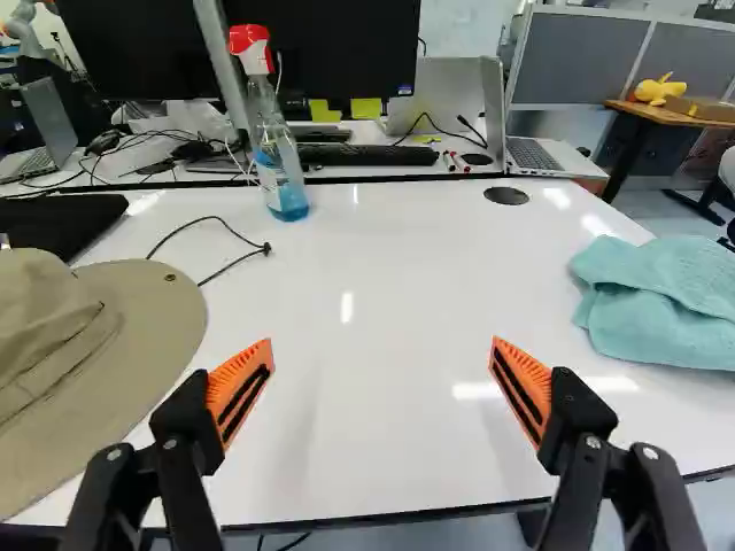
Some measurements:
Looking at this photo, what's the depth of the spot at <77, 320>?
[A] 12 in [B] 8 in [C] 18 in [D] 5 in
[B]
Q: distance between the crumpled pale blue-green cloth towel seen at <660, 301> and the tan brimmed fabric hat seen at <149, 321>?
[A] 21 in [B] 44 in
[A]
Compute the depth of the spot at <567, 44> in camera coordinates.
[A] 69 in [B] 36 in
[A]
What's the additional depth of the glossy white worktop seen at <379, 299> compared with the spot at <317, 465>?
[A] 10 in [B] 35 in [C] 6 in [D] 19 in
[C]
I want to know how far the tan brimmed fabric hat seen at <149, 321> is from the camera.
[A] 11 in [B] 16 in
[A]
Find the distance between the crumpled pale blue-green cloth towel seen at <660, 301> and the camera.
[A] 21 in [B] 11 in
[B]
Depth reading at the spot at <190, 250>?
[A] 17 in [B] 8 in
[A]
